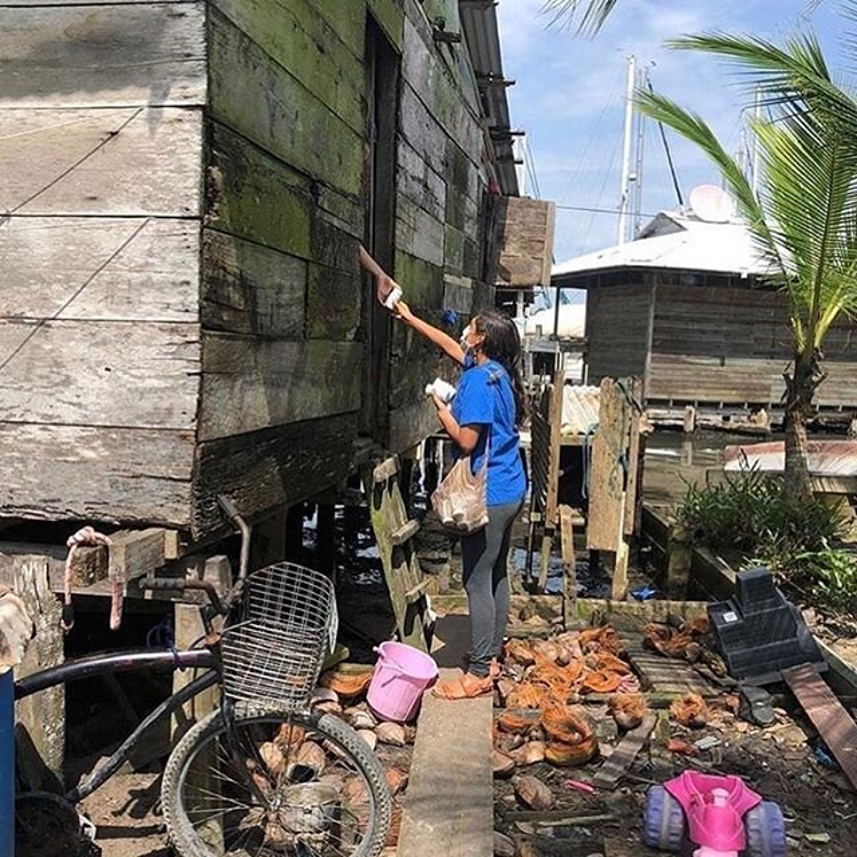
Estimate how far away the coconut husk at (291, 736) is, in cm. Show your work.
Opposite edges: (273, 738), (305, 738)
Actual size ≈ 12.7 cm
Size in the image = 305 - 273 = 32 px
Focal length ≈ 910 px
Depth = focal length · actual size / size in the image = 910 · 12.7 / 32 = 361.2 cm
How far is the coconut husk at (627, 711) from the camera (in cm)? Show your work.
Opposite edges: (608, 709), (646, 709)
Actual size ≈ 21.5 cm
Size in the image = 646 - 608 = 38 px
Depth = focal length · actual size / size in the image = 910 · 21.5 / 38 = 514.9 cm
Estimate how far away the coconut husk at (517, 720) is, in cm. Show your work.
Opposite edges: (495, 721), (538, 721)
Actual size ≈ 23.9 cm
Size in the image = 538 - 495 = 43 px
Depth = focal length · actual size / size in the image = 910 · 23.9 / 43 = 505.8 cm
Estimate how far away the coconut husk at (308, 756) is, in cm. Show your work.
Opposite edges: (296, 751), (325, 765)
Actual size ≈ 13.9 cm
Size in the image = √((325 - 296)² + (765 - 751)²) = 32 px
Depth = focal length · actual size / size in the image = 910 · 13.9 / 32 = 395.3 cm
